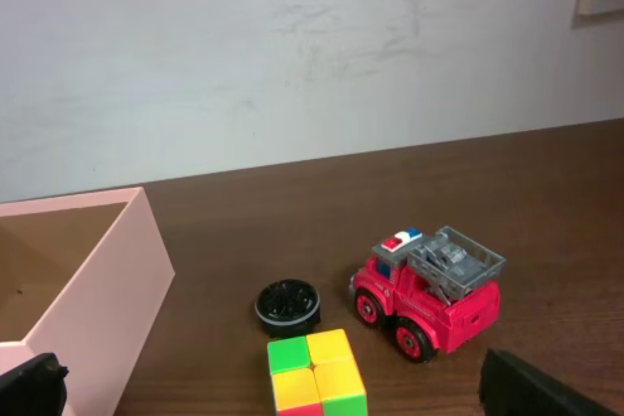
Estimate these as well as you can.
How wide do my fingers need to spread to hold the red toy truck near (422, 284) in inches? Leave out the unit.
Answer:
3.4
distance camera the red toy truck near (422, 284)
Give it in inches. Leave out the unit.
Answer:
10.8
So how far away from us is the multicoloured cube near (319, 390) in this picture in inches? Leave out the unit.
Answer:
8.9
